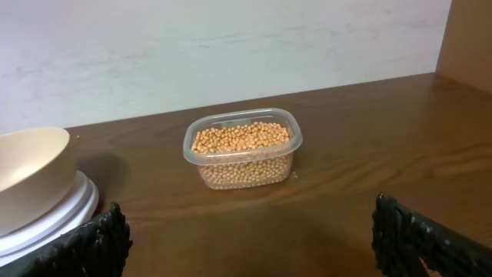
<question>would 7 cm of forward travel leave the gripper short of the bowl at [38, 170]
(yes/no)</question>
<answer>Yes</answer>
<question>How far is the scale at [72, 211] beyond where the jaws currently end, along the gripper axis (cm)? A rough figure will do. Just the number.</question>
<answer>17</answer>
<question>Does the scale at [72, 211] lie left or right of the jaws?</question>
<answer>left</answer>
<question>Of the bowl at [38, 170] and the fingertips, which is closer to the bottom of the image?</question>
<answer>The fingertips</answer>
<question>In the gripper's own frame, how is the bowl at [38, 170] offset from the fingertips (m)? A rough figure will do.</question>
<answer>left by 0.22, then down by 0.07, then forward by 0.15</answer>
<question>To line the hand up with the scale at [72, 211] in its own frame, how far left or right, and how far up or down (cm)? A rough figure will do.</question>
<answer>left by 21, then down by 14</answer>
